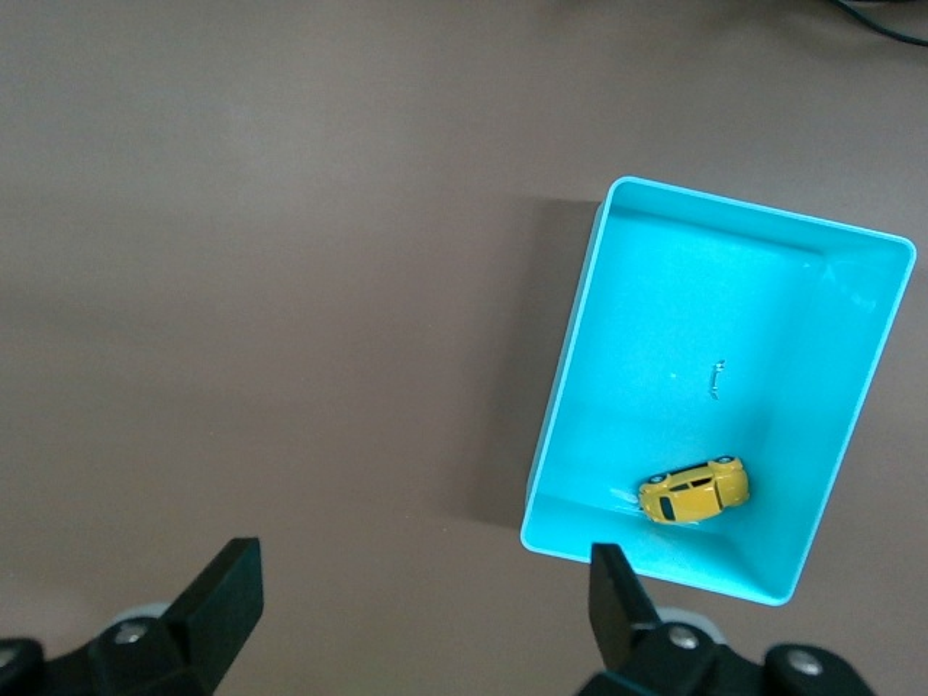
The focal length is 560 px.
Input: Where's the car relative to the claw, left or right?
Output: right
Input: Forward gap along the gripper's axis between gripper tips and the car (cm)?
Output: 36.1 cm
